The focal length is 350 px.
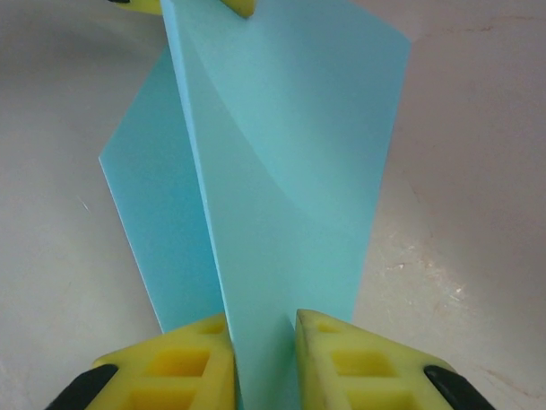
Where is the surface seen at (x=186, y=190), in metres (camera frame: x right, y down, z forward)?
(-0.029, -0.005, 0.119)

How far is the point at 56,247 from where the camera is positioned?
11.3cm

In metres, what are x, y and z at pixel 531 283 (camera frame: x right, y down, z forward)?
(0.091, 0.028, 0.124)

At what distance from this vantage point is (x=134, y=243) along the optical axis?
11.4 cm

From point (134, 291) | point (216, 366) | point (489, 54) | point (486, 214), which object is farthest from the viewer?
point (489, 54)

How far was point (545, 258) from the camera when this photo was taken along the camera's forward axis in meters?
0.128

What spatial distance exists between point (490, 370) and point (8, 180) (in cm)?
17.2

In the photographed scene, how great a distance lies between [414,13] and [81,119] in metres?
0.155

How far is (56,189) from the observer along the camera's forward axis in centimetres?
11.9

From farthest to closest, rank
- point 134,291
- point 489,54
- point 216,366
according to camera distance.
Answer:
point 489,54 → point 134,291 → point 216,366

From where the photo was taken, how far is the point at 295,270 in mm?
111

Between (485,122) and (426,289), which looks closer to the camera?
(426,289)

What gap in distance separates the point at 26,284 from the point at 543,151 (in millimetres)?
198

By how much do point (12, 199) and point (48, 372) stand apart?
0.190 ft

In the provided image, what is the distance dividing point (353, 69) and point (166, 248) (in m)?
0.104

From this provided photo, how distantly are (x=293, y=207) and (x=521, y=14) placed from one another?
0.157 m

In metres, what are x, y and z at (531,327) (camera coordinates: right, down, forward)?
(0.087, 0.041, 0.119)

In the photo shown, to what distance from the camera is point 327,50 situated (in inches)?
5.83

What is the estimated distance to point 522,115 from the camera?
151 millimetres

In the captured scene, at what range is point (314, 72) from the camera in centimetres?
14.3

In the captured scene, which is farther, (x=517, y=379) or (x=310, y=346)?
(x=517, y=379)

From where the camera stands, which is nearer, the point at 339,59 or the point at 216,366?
the point at 216,366

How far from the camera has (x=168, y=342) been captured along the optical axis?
7.3 centimetres
